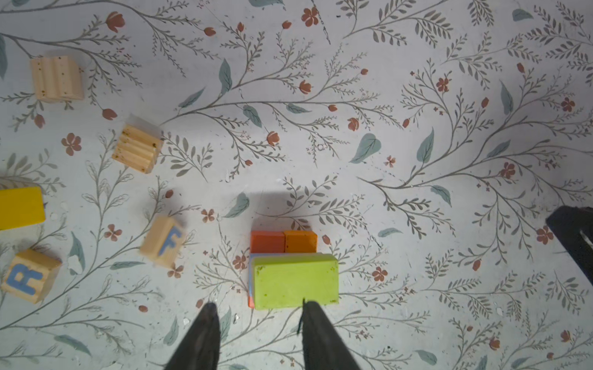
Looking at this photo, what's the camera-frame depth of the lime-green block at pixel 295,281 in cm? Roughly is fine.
About 18 cm
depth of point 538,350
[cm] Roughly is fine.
About 31 cm
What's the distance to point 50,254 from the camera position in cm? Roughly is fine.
About 20 cm
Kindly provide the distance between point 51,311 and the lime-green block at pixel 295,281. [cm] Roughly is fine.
About 21 cm
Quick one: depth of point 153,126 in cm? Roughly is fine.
About 21 cm
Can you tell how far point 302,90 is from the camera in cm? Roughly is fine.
About 23 cm
